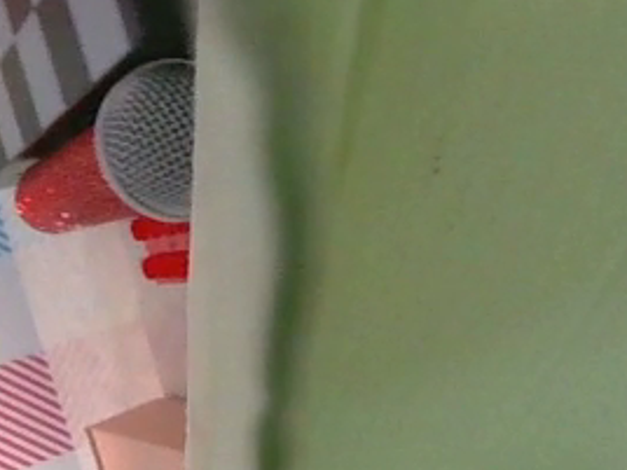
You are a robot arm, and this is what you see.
Point (x=40, y=295) — depth? (Unit: cm)
=> 65.0
Tell me the distance from the viewpoint to point (x=132, y=424). (Unit: cm)
=> 42.0
Can you estimate how far point (x=111, y=422) is from point (x=99, y=384)? (Unit: cm)
=> 14.0
Say the depth of point (x=122, y=260). (Unit: cm)
=> 46.2
Given point (x=99, y=384) and point (x=1, y=141), return the one farther from the camera.
=> point (x=99, y=384)
In this picture, how far from the camera is point (x=111, y=422)? (Unit: cm)
=> 44.5
